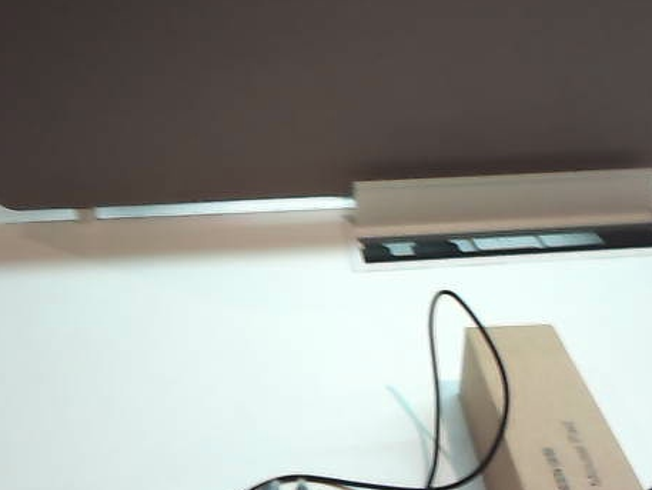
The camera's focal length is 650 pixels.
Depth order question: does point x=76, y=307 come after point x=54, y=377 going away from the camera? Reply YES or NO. YES
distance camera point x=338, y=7 690 millimetres
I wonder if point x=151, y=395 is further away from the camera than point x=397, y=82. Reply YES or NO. NO
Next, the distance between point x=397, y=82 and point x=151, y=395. 435 millimetres
